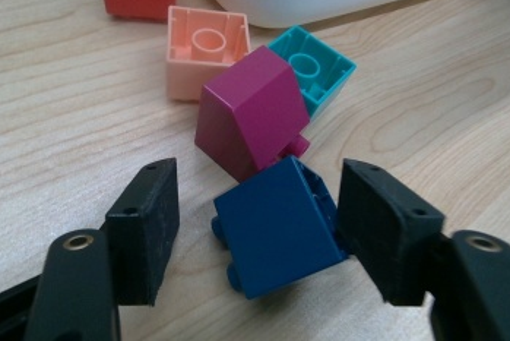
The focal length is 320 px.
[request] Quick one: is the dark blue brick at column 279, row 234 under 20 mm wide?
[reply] no
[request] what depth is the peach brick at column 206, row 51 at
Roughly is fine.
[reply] Approximately 5 in.
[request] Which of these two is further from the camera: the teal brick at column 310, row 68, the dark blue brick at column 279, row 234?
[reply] The teal brick is deeper.
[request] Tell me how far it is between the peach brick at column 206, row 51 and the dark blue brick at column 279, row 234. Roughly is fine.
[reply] Estimated: 3 in.
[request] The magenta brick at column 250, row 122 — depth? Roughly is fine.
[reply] About 4 in.
